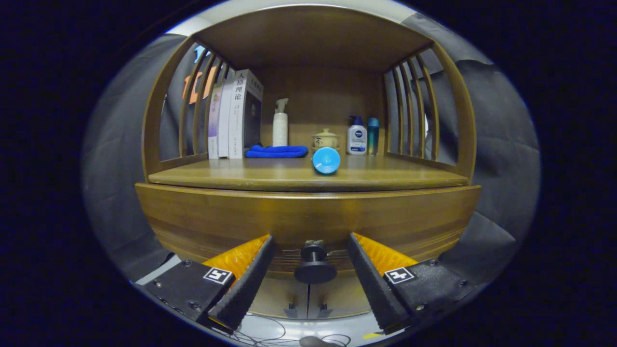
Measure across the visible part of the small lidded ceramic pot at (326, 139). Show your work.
Physical span ~ 7.1 cm
Opposite edges: (312, 138), (338, 139)
Span in pixels = sqrt((338 - 312)**2 + (139 - 138)**2) = 26 px
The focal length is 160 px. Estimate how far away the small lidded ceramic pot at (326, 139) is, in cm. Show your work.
Depth = focal length * physical span / span in pixels = 160 * 7.1 / 26 = 43.7 cm
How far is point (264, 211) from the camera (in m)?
0.135
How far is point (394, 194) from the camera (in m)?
0.141
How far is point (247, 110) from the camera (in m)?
0.338
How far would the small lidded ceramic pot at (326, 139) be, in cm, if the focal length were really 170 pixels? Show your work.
Depth = focal length * physical span / span in pixels = 170 * 7.1 / 26 = 46.4 cm
